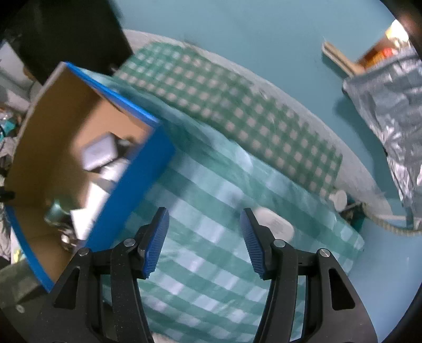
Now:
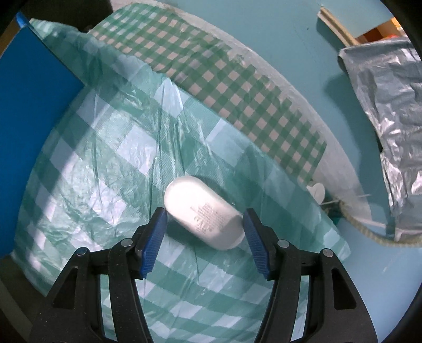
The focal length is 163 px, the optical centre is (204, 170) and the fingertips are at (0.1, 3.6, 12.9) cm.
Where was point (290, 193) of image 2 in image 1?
[316, 208]
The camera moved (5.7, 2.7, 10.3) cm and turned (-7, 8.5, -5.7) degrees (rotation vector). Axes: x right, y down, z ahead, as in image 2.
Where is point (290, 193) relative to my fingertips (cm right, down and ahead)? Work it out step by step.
In image 1: (316, 208)
Lens distortion: too large to triangulate
Estimated depth: about 15.2 cm
Right of the camera: about 9.0 cm
Down from the camera: about 2.4 cm
Offset = (right, down, depth) - fingertips = (9.0, 2.4, 15.2) - (0.1, 3.6, 12.9) = (8.9, -1.2, 2.3) cm
Between the fingers? no
